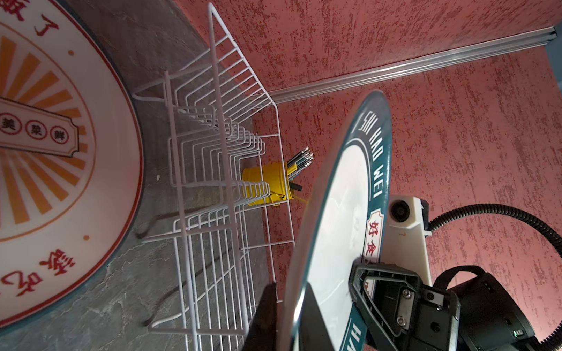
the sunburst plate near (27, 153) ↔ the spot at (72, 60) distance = 79 mm
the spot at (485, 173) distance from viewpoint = 683 mm
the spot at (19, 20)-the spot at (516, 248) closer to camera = The spot at (19, 20)
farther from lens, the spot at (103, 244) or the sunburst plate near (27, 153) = The spot at (103, 244)
